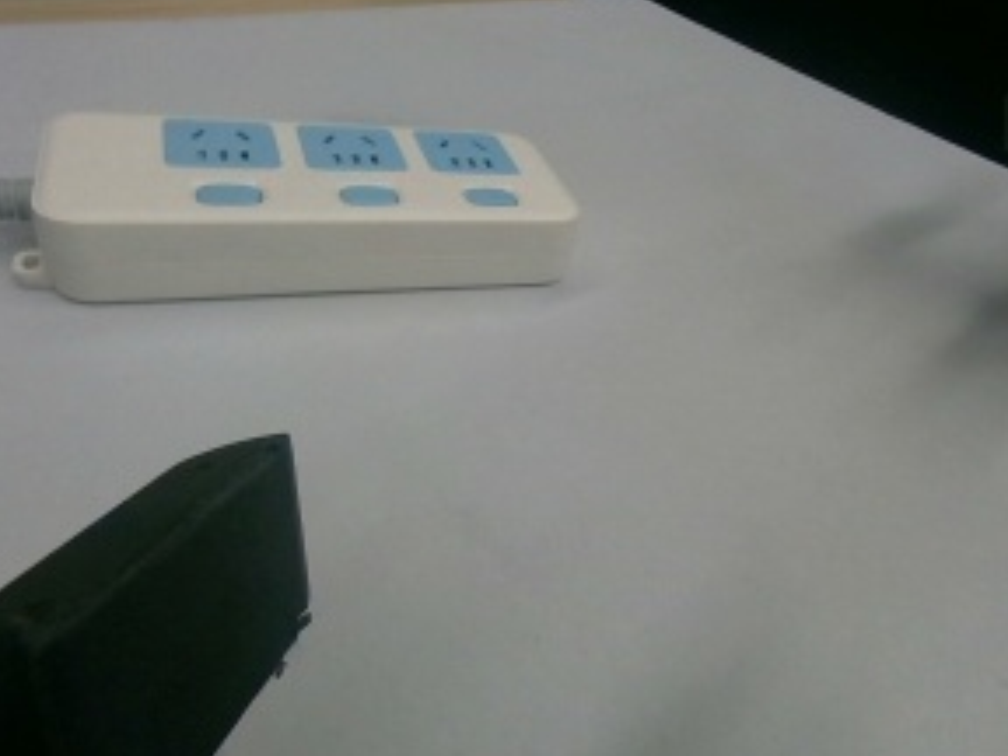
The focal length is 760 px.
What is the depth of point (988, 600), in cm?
22.5
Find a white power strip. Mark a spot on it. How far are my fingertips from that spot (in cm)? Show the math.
Where the fingertips would meet: pixel (666, 460), depth: about 11.4 cm
White power strip: pixel (190, 208), depth: about 22.3 cm
Ahead = object depth - fingertip depth = 22.3 - 11.4 = 10.9 cm
Right of the fingertips: about -13.1 cm
Down from the fingertips: about -6.7 cm
Distance = sqrt(ahead^2 + right^2 + down^2) = sqrt(10.9^2 + (-13.1)^2 + (-6.7)^2) = 18.3 cm
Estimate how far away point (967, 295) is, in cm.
37.2
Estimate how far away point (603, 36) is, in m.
0.522
